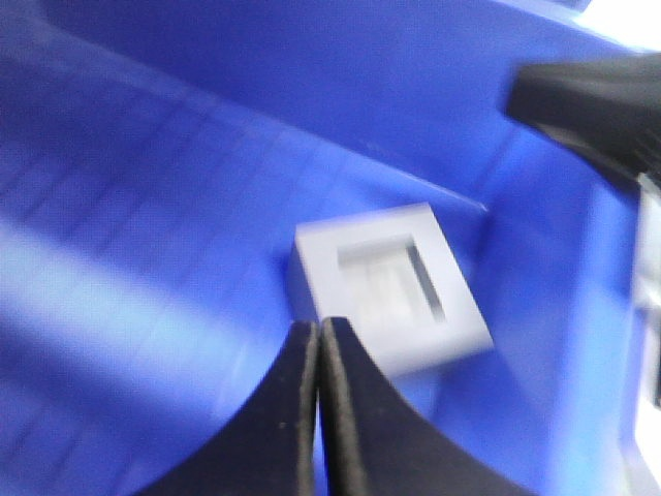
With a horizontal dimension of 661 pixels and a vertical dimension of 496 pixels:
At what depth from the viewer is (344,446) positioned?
0.085 m

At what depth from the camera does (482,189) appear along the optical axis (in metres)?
0.425

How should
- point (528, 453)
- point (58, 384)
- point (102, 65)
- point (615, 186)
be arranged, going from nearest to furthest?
point (528, 453) → point (615, 186) → point (58, 384) → point (102, 65)

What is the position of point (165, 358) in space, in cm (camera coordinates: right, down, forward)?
(-10.1, 8.9, 33.8)

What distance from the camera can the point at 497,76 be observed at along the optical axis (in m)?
0.353

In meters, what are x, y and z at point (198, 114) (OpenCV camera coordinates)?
(-0.107, -0.099, 0.460)

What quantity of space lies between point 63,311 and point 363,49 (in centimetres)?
28.3

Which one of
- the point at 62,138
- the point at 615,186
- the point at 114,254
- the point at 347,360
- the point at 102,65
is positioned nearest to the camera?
the point at 347,360

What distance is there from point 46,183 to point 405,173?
0.294m

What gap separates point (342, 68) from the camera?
15.78 inches

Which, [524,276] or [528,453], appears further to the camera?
[524,276]

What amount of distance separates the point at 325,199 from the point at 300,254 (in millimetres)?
124

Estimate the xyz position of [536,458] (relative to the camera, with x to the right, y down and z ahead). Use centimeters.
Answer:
(8.3, 9.0, 19.5)

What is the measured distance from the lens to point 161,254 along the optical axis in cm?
37.9

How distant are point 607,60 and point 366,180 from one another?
22.8 centimetres

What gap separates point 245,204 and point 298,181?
0.167 ft

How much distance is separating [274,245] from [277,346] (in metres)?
0.081

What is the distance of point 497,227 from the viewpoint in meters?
0.388

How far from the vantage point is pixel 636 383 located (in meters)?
0.322

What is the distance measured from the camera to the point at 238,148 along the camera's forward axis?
444mm

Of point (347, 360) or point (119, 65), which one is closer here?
point (347, 360)

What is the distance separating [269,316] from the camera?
361 mm

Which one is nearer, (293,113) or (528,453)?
(528,453)
